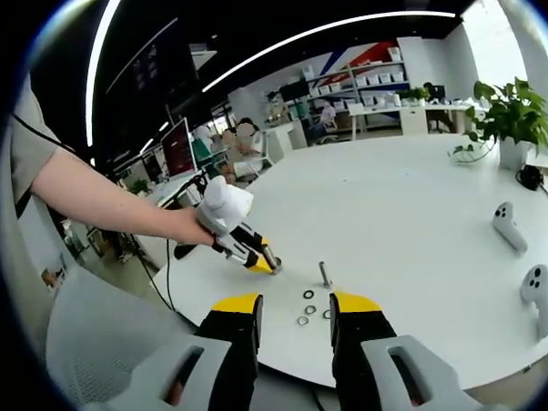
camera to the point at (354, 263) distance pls 325 mm
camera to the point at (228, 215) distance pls 273 mm
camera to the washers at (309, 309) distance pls 276 mm
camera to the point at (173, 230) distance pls 283 mm
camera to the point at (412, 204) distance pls 395 mm
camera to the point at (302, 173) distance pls 855 mm
